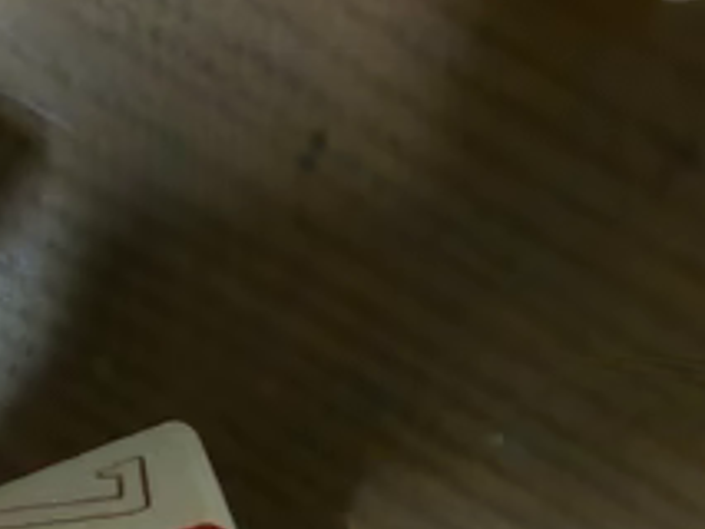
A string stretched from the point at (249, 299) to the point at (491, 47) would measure 3.6 cm.
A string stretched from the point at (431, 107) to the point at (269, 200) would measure 1.9 cm.
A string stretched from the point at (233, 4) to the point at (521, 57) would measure 3.0 cm.
